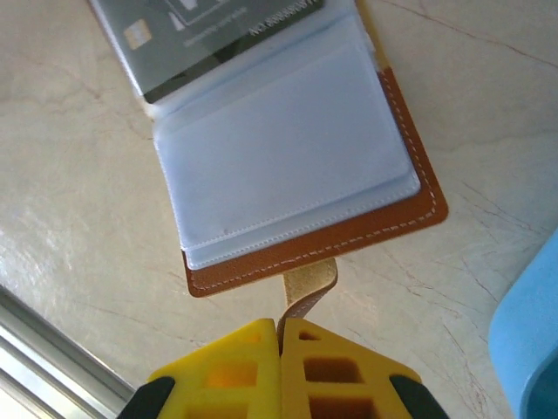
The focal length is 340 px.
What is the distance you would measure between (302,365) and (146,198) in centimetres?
13.6

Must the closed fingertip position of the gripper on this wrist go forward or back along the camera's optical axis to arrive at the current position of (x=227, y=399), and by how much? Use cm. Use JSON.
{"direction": "back", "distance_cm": 3.5}

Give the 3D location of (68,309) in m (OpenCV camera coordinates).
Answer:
(-0.131, 0.063, 0.215)

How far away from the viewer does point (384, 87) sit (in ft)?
0.398

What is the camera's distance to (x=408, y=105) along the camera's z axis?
0.435ft

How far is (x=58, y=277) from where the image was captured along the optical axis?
8.23 inches

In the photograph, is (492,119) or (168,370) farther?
(492,119)

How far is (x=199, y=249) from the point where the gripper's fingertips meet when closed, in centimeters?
6.1

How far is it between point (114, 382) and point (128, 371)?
0.018m

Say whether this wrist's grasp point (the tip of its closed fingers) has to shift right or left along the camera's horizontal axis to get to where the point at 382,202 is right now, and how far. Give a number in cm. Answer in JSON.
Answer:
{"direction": "right", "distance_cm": 3.5}

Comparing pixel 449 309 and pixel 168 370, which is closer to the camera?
pixel 168 370

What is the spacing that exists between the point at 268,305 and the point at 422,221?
93 mm

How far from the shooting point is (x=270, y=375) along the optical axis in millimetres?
64

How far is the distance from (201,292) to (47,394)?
0.200m

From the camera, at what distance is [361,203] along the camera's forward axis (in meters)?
0.119

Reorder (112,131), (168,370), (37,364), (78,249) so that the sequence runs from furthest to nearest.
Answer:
(37,364)
(78,249)
(112,131)
(168,370)

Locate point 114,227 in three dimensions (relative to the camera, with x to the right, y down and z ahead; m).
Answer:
(-0.088, 0.009, 0.187)

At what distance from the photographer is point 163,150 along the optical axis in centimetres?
15.1

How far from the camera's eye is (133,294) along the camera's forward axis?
19.7cm

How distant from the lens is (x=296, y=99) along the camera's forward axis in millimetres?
130

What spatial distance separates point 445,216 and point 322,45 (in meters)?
0.075

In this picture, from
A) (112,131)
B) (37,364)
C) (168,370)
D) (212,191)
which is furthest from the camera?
(37,364)

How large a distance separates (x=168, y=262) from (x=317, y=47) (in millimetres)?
128

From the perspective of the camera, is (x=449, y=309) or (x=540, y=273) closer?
(x=540, y=273)

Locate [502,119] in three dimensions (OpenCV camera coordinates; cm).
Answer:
(8.4, -3.4, 12.6)

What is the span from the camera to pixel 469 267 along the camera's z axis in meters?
0.144

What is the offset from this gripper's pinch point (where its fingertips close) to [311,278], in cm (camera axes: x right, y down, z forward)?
(1.3, -0.8, 4.1)
